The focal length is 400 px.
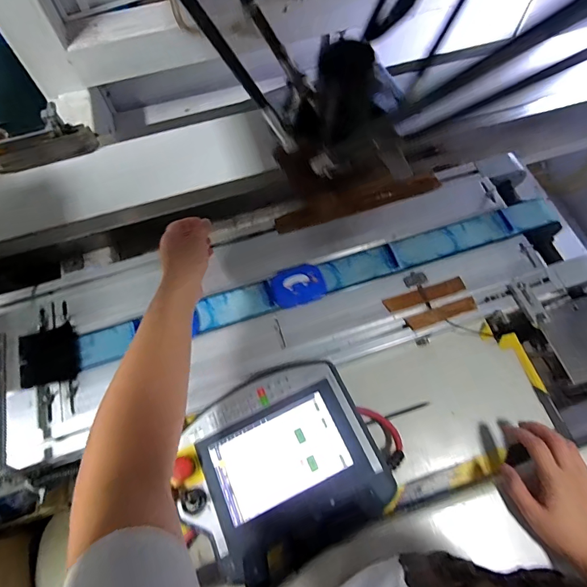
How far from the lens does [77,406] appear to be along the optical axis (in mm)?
544

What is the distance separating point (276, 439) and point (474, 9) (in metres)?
0.886

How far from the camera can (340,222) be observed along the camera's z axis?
65.3cm

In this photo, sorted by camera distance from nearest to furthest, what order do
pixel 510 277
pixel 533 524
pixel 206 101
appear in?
pixel 533 524 < pixel 510 277 < pixel 206 101

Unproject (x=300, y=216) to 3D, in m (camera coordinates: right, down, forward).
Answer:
(0.011, -0.121, 0.621)

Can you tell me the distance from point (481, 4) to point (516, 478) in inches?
33.30

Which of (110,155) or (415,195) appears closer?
(415,195)

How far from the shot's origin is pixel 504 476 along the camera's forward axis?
19.16 inches

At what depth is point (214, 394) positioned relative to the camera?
59.0cm

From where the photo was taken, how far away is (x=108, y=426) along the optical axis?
1.113 feet

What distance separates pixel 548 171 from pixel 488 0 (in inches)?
33.75

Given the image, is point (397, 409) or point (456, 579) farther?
point (397, 409)

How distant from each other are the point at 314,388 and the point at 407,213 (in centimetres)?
33.2

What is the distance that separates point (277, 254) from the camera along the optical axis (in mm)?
639

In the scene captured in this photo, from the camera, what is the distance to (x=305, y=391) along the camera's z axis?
20.49 inches

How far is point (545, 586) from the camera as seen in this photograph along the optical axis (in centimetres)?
27.5

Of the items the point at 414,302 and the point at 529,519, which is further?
the point at 414,302

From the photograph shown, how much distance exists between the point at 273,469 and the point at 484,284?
40.9 centimetres

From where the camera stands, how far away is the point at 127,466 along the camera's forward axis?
12.91 inches

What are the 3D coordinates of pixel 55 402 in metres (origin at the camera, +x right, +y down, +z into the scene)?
(-0.319, 0.146, 0.543)

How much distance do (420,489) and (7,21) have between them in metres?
1.067

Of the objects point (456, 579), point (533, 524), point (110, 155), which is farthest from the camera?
point (110, 155)

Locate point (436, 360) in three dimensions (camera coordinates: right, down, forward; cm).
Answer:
(21.1, 9.9, 59.4)
